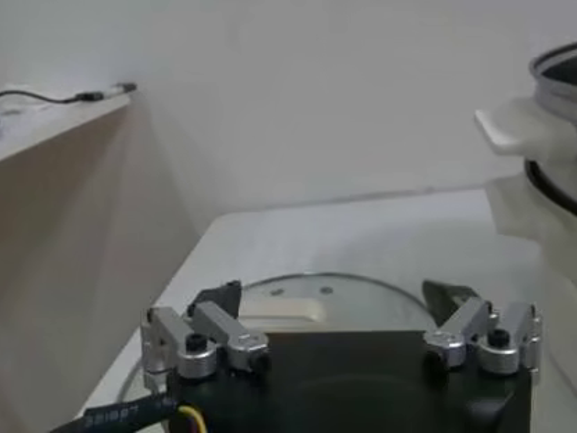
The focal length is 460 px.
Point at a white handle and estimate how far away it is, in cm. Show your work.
Position in the image: (522, 131)
Edges: (481, 130), (576, 130)
Apparent size = 576 - 481 = 95 px
Actual size ≈ 5.3 cm
Distance = focal length * actual size / apparent size = 460 * 5.3 / 95 = 25.7 cm
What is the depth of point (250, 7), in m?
0.620
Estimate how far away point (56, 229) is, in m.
0.806
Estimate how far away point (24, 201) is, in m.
0.795
